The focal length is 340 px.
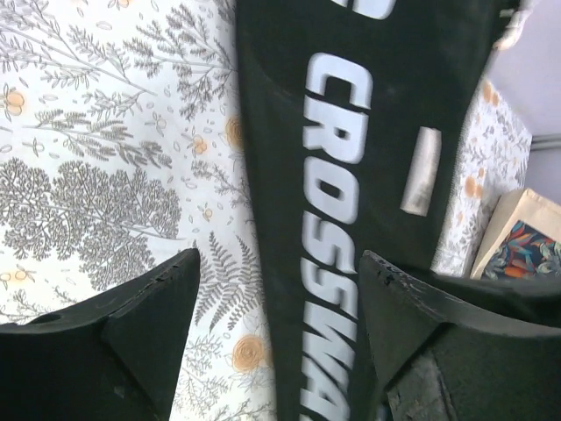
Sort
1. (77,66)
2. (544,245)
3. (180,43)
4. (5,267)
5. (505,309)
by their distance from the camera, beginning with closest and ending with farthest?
1. (505,309)
2. (5,267)
3. (77,66)
4. (180,43)
5. (544,245)

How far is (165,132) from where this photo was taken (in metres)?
0.313

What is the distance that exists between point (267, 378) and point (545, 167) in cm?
86.8

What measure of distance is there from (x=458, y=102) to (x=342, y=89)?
0.081 m

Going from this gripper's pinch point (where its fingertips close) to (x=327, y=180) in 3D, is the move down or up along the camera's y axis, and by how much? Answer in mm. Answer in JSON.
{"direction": "up", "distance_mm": 47}

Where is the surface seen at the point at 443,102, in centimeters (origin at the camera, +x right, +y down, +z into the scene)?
(11.0, -7.6, 23.1)

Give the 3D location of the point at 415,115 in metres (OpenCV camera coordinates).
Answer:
(0.093, -0.069, 0.237)

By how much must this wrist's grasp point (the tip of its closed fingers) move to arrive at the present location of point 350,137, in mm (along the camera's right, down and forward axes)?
(54, -78, 111)

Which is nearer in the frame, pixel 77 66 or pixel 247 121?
pixel 77 66

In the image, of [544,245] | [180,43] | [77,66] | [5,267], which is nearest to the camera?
[5,267]

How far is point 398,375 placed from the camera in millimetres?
98

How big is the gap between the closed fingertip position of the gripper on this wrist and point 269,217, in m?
0.182

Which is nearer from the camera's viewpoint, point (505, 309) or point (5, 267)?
point (505, 309)

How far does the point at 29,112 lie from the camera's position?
0.832 ft

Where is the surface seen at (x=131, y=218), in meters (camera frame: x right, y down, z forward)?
(-0.132, 0.004, 0.298)

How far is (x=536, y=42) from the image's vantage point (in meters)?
0.588

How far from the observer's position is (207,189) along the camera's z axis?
33.8cm

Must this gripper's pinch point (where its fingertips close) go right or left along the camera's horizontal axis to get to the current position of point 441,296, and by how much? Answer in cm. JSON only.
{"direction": "right", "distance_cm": 4.7}

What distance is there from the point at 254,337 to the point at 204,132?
0.733 feet

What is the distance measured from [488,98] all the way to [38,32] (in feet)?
2.463

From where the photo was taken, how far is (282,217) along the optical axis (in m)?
0.317

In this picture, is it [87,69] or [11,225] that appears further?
[87,69]

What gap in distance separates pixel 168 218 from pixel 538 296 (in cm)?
28.2

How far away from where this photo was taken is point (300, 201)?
0.299 m

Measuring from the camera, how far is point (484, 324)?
0.235 ft

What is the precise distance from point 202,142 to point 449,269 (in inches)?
19.71

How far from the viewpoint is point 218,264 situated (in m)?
0.348
